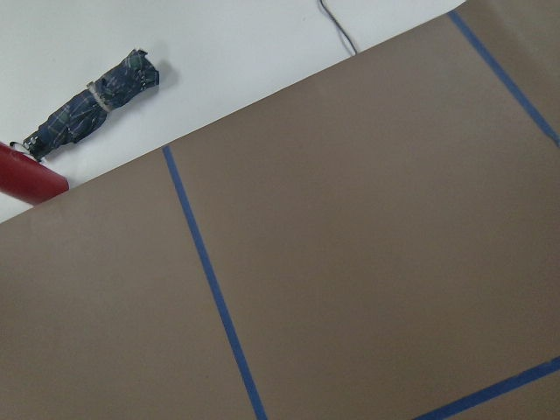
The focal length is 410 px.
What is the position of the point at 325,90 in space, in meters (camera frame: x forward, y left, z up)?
(0.506, -0.057, 0.151)

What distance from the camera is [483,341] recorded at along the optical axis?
385 mm

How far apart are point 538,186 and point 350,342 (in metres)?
0.252

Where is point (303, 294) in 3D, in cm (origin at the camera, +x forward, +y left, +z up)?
(43.2, -2.4, -8.7)

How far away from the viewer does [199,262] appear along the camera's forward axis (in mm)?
466

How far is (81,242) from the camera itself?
50.3cm

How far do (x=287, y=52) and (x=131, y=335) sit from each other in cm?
48.4

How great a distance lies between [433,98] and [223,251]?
302 millimetres

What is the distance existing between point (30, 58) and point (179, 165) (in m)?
0.496

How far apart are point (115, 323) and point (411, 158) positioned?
382 millimetres

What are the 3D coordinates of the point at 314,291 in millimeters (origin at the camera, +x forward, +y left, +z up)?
(431, -36, -84)

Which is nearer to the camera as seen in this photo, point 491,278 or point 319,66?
point 491,278

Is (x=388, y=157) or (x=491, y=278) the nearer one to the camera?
(x=491, y=278)

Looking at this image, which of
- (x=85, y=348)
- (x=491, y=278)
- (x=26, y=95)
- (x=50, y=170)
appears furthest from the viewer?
(x=26, y=95)

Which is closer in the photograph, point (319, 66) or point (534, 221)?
point (534, 221)

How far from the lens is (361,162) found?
466 mm

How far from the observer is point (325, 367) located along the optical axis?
405 millimetres

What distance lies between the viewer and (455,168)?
0.443m

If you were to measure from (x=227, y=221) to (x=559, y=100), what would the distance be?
1.290 feet

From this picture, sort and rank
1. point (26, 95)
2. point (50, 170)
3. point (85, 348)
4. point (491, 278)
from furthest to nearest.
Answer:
point (26, 95), point (50, 170), point (85, 348), point (491, 278)

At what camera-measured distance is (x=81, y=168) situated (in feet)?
2.186

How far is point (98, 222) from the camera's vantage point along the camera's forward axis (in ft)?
1.666

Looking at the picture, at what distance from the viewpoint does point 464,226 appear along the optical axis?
1.386 feet
